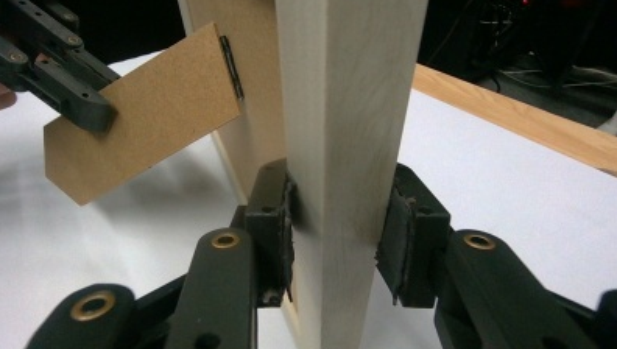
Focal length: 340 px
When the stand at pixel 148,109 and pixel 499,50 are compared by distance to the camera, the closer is the stand at pixel 148,109.
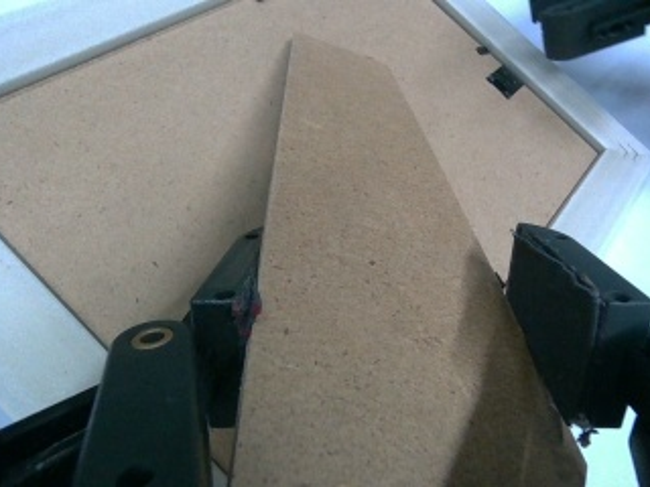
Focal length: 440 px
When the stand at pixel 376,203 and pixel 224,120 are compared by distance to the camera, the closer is the stand at pixel 376,203.
